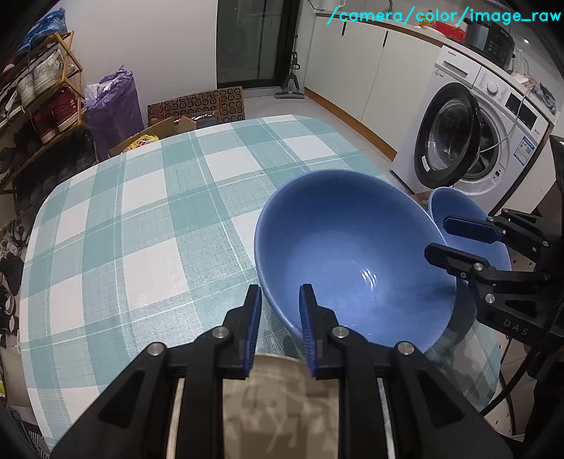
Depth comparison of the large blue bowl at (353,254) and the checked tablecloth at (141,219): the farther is the checked tablecloth.
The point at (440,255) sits 13.4 centimeters from the camera.
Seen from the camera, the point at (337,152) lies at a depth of 38.3 centimeters.
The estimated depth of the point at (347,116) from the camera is 141.5 centimeters.
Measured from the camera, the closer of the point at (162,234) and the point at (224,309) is the point at (224,309).
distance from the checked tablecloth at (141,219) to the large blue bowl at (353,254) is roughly 27.1 centimeters
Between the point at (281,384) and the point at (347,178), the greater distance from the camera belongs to the point at (347,178).
